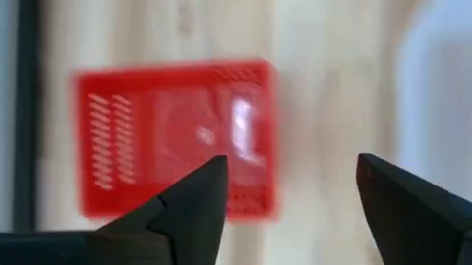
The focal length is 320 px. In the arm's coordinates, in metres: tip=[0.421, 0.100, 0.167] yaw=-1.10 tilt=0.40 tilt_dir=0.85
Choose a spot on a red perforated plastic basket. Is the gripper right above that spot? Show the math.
Red perforated plastic basket: pixel (168, 115)
Spot straight below the gripper: (305, 141)
Error right in the image ≈ -0.122 m
Error up in the image ≈ 0.023 m
Image right, in the arm's axes = (cos(yaw), sin(yaw)) = (cos(-1.10), sin(-1.10)) = (0.454, -0.891)
Image up, in the arm's axes = (-sin(yaw), cos(yaw)) = (0.891, 0.454)
Move = error right * image right + error up * image up = -0.122 * (0.454, -0.891) + 0.023 * (0.891, 0.454) = (-0.035, 0.119) m
Target = tip + move = (0.421, 0.100) + (-0.035, 0.119) = (0.386, 0.219) m
Length of the move = sqrt((-0.035)^2 + 0.119^2) = 0.124 m
Lined up (within 0.02 m)? 0.124 >= 0.02, so no
